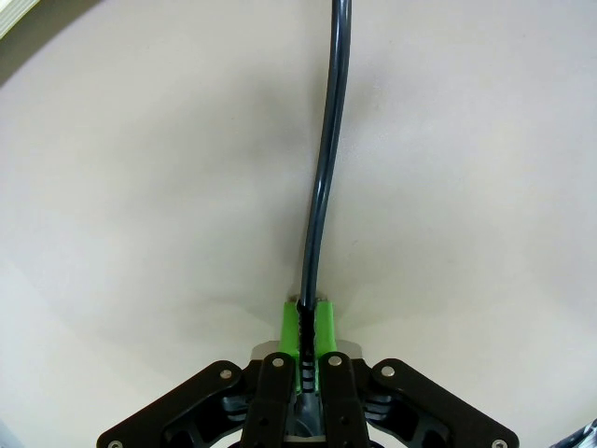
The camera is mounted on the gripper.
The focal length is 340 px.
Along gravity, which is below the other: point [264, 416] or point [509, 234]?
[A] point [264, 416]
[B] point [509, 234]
[B] point [509, 234]

